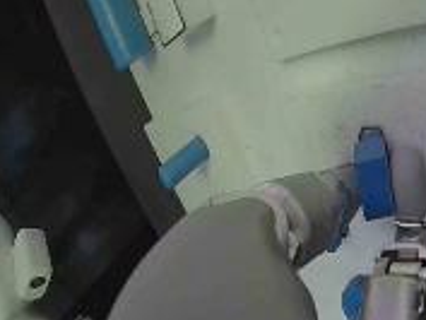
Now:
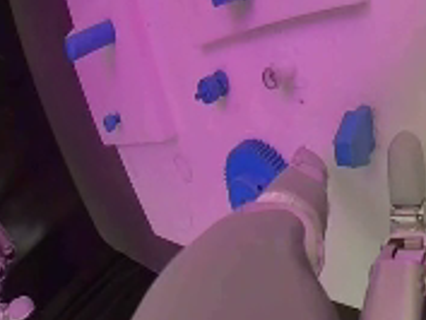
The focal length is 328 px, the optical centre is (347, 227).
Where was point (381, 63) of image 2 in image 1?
out of view
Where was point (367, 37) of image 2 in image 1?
out of view
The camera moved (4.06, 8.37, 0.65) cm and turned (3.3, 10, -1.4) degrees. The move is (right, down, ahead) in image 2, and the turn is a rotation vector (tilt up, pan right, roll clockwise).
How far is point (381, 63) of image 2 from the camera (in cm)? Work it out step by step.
Same point in image 1: out of view, so can't triangulate
Depth ≈ 13.8 cm
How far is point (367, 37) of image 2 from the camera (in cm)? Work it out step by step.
Same point in image 1: out of view, so can't triangulate
Depth ≈ 13.5 cm
